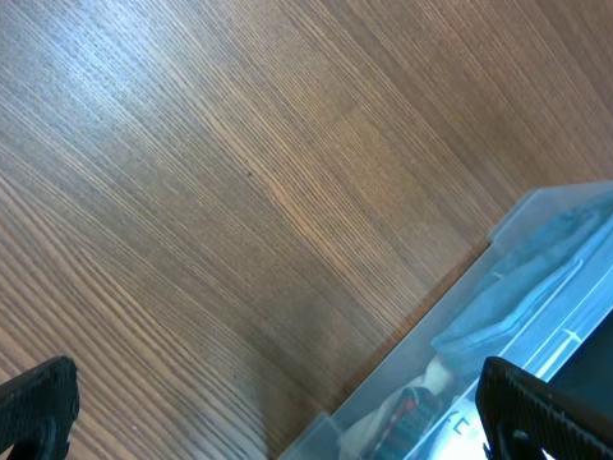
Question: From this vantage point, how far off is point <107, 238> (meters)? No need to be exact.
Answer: 0.28m

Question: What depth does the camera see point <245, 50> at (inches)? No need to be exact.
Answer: 12in

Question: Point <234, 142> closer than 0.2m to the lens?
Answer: no

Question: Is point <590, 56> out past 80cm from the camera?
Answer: no

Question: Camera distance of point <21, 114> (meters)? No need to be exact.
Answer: 0.26m

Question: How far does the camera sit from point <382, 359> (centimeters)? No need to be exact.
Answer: 35cm

